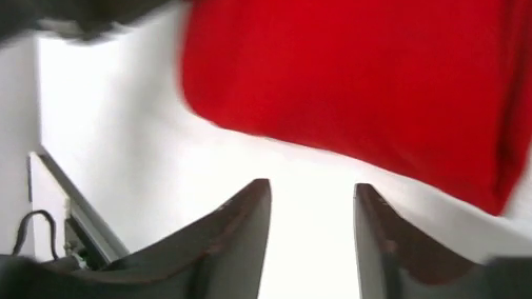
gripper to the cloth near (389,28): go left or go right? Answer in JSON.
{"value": "right"}
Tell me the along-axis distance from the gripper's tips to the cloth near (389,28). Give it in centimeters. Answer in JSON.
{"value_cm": 7.6}
